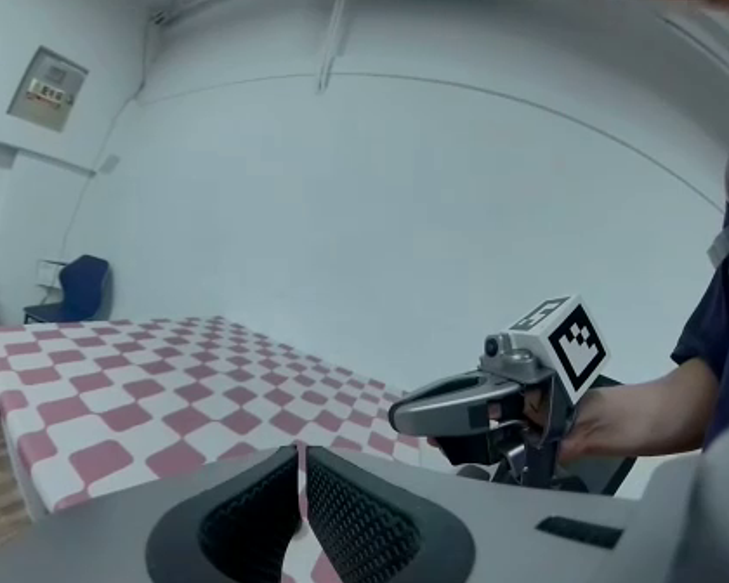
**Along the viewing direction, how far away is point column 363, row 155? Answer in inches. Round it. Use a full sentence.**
Point column 363, row 155 appears at a camera distance of 44 inches.

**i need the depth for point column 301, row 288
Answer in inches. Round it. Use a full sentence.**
In camera coordinates, point column 301, row 288 has a depth of 44 inches.

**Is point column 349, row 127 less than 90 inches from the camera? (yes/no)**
yes

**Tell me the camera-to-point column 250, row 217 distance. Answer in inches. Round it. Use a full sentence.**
The depth of point column 250, row 217 is 47 inches.

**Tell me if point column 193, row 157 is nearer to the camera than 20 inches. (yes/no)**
no

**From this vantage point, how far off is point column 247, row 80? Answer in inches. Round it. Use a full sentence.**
The camera is separated from point column 247, row 80 by 49 inches.

